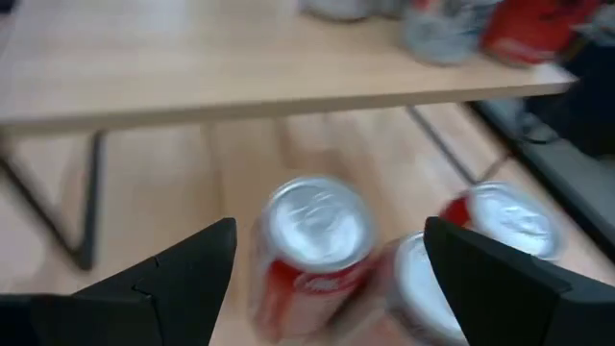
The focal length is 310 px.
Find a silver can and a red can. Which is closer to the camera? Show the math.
Silver can: pixel (445, 23), depth ≈ 21.0 cm
Red can: pixel (528, 34), depth ≈ 23.3 cm
Depths: 21.0 < 23.3
Closer to the camera: silver can
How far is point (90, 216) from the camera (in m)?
0.258
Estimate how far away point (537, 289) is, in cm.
6.1
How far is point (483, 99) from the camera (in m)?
0.237
